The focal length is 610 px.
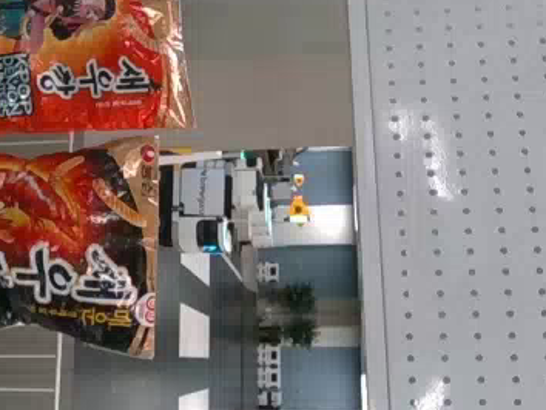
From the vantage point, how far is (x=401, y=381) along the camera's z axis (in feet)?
1.514

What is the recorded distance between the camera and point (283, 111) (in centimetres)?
209.2

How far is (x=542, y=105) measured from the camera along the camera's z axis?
20.40 inches

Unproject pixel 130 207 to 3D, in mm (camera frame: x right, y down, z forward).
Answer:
(-107, 2, 449)

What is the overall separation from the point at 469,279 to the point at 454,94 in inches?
6.06

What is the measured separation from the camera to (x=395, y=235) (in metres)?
0.490

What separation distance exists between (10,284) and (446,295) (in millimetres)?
327

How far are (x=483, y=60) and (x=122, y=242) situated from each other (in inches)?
13.14

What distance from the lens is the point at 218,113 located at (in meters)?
2.115

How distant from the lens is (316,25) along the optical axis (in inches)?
66.03

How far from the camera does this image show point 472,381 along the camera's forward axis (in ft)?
1.517

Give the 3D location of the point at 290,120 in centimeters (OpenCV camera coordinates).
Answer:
(5.7, -29.5, 216.8)

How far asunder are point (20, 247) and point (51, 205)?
37 millimetres

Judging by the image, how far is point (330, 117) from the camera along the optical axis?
2.125 m

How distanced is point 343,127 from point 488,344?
1774mm

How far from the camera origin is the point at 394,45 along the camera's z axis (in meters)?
0.532

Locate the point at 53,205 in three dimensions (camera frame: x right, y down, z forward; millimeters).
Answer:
(-161, 1, 432)

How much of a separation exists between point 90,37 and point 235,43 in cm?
122.9
